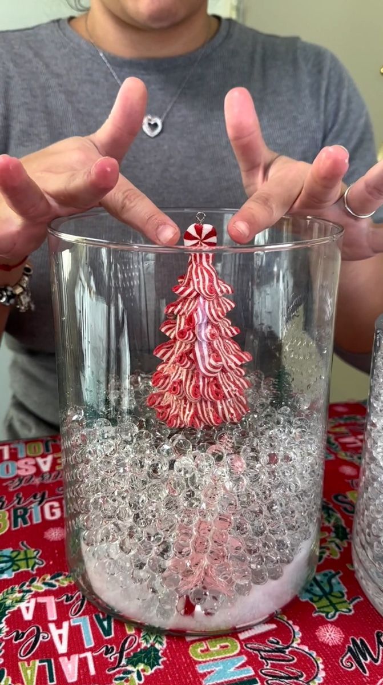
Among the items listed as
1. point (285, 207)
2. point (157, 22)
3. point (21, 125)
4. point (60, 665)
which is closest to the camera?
point (60, 665)

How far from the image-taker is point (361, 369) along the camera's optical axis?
2.87ft

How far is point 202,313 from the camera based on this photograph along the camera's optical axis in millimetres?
345

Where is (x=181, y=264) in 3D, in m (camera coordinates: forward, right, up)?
(0.32, -0.01, 0.04)

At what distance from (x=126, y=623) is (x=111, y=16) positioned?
27.2 inches

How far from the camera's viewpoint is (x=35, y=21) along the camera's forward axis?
1.10 metres

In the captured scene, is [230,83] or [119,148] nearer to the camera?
[119,148]

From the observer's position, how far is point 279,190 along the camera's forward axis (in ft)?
1.32

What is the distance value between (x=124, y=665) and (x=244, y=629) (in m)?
0.07

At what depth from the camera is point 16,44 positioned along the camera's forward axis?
0.76 metres

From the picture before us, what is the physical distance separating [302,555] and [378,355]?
0.45 ft

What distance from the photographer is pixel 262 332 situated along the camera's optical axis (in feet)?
1.19

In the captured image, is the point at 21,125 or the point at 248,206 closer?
the point at 248,206

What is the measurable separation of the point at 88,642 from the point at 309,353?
0.22 meters

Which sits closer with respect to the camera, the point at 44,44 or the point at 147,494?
the point at 147,494

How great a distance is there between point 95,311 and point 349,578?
0.82 feet

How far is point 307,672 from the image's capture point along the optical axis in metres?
0.32

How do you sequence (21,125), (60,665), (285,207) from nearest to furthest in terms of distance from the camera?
(60,665), (285,207), (21,125)

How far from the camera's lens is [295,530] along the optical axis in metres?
0.36

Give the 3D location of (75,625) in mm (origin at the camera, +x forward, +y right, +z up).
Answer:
(345, -71, -172)

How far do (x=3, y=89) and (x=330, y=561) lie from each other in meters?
0.68

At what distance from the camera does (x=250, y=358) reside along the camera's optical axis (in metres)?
0.37

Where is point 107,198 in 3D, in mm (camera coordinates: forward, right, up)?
(395, -59, 100)
